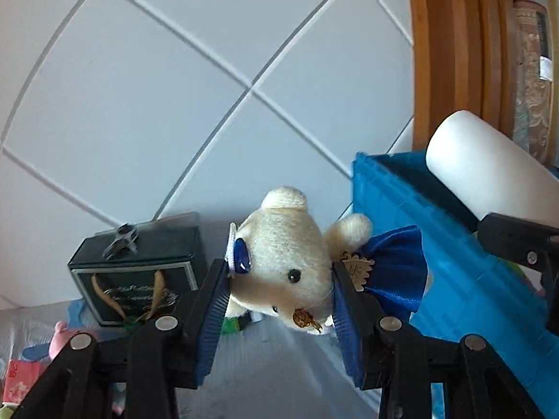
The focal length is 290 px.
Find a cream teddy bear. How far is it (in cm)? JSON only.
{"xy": [280, 257], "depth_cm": 10.4}
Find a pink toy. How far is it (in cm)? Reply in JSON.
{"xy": [60, 334], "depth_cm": 38.4}
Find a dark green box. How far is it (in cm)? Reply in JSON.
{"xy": [169, 248], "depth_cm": 50.6}
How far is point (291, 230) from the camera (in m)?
0.11
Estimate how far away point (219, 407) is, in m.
0.37
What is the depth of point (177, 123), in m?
0.56
